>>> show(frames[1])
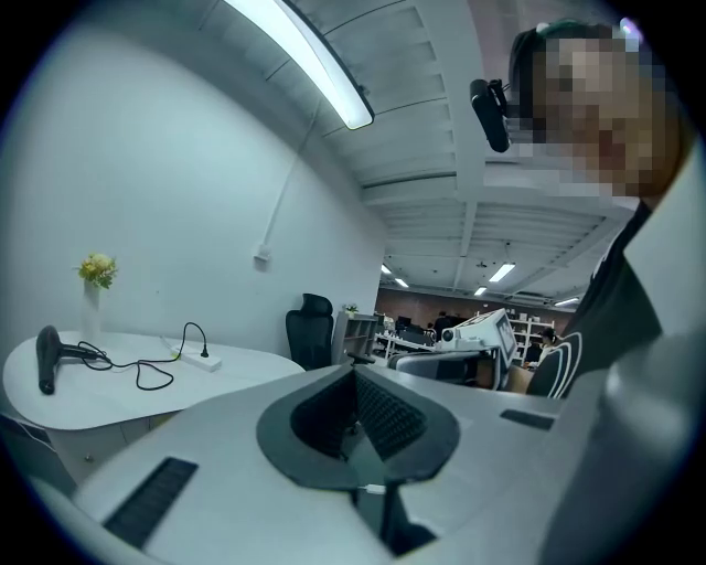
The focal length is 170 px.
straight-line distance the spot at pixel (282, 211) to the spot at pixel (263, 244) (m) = 0.3
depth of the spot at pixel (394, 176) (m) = 1.6
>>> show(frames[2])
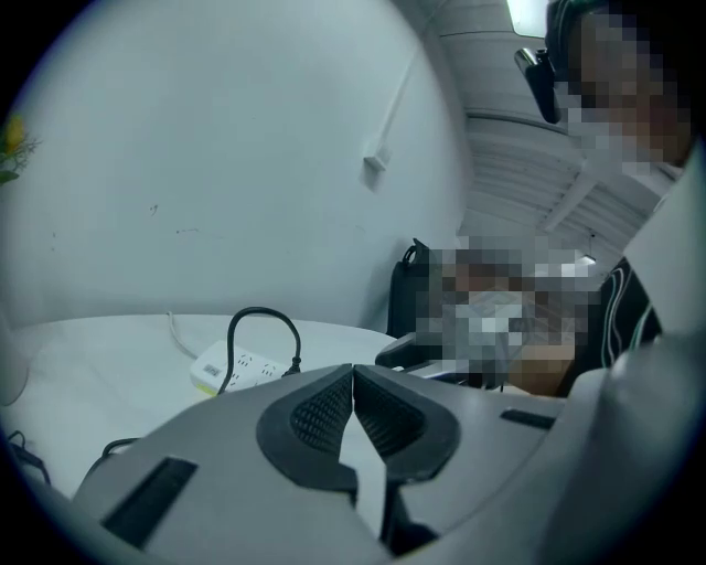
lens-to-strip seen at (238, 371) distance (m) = 0.2
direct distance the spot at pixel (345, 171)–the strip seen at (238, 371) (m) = 0.6
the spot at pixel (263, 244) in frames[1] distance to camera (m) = 1.0
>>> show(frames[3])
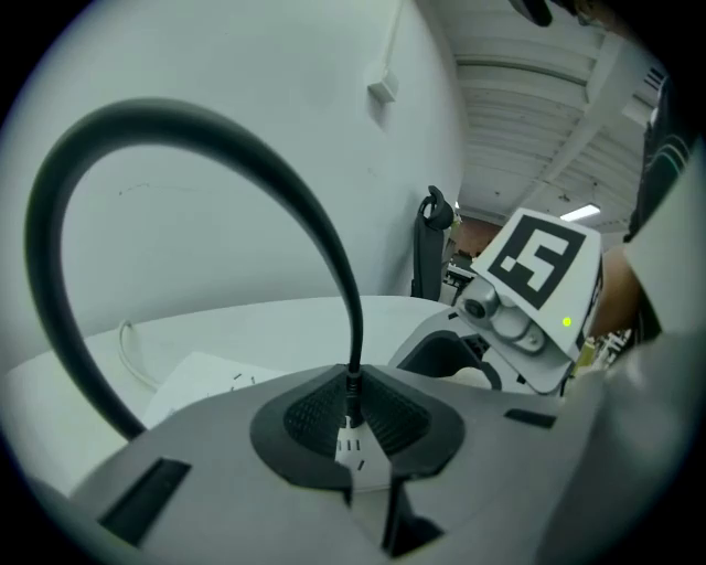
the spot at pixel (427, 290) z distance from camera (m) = 0.7
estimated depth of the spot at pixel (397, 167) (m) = 0.5
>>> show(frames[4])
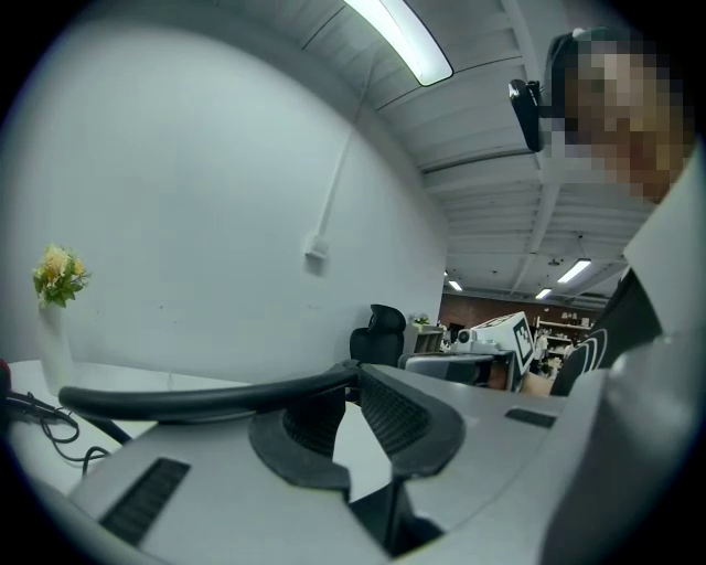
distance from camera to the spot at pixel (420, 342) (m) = 1.4
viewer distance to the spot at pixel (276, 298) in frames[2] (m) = 0.5
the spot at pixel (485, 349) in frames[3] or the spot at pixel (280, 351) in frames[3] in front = spot at pixel (485, 349) in frames[3]
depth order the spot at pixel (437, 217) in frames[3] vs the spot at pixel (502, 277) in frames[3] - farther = spot at pixel (437, 217) in frames[3]
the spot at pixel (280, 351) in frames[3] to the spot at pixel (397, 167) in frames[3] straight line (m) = 0.7
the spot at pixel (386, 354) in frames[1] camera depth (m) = 4.0
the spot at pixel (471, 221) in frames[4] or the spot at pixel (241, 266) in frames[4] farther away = spot at pixel (471, 221) in frames[4]
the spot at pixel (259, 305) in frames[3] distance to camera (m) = 0.3
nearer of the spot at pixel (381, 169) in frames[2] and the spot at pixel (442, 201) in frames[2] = spot at pixel (381, 169) in frames[2]
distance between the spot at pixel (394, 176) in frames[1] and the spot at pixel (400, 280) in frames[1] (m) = 3.0
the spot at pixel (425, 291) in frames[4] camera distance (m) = 1.6
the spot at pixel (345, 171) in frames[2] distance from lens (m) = 0.5
